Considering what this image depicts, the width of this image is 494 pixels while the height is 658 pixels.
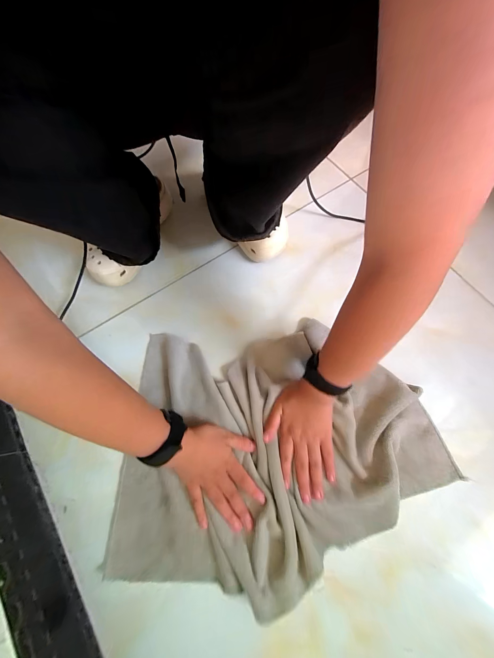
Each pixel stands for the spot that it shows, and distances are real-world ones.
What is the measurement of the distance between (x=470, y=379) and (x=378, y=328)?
0.311 m

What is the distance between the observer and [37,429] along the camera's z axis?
40.7 centimetres

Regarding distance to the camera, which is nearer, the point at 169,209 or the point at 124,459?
the point at 124,459

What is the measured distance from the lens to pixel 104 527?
0.359 meters

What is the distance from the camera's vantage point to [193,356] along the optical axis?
429 millimetres

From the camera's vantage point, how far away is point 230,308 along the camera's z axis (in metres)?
0.476

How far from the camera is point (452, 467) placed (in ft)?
1.231

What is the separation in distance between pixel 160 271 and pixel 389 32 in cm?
44.5

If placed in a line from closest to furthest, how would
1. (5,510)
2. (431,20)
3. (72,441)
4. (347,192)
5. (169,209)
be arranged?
1. (431,20)
2. (5,510)
3. (72,441)
4. (169,209)
5. (347,192)

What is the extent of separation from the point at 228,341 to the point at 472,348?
1.359 feet

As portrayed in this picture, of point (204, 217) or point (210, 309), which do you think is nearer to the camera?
point (210, 309)

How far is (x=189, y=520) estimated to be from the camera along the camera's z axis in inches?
13.97

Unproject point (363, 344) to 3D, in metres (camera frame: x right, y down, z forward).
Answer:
(0.118, 0.016, 0.256)

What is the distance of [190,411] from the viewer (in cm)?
39.1

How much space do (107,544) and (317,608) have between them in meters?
0.298

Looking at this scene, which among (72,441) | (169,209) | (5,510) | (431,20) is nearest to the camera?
(431,20)

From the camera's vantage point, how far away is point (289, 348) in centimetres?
43.1

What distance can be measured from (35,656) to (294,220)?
707 mm

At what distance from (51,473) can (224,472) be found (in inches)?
10.44

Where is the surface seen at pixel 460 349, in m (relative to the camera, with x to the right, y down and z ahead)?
(0.362, 0.035, 0.426)

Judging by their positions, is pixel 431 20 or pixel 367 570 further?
pixel 367 570

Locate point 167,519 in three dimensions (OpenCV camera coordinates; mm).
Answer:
(-112, 269, 354)

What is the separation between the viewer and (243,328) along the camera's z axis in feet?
1.494
